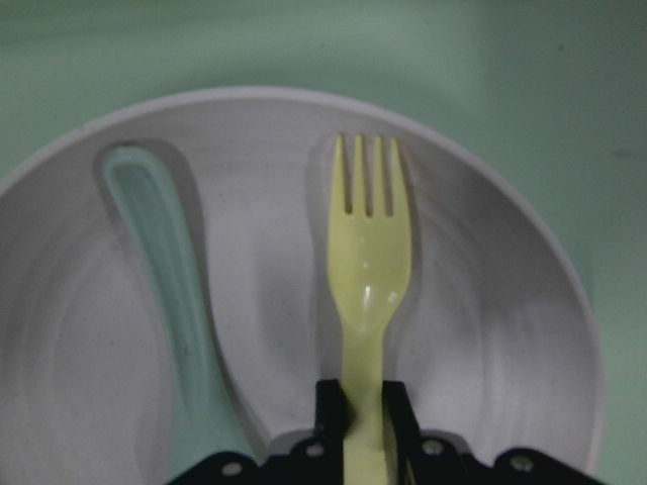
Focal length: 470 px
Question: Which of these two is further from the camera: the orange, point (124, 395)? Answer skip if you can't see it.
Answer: skip

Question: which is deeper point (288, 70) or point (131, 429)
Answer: point (131, 429)

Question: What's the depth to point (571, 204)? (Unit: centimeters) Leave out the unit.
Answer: 15.0

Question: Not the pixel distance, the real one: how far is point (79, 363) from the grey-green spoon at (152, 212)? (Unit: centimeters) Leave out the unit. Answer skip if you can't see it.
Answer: 5.9

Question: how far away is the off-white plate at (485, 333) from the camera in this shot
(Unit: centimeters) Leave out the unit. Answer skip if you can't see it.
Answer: 15.5

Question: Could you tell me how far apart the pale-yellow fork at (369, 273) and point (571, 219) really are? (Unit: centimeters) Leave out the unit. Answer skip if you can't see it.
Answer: 6.9

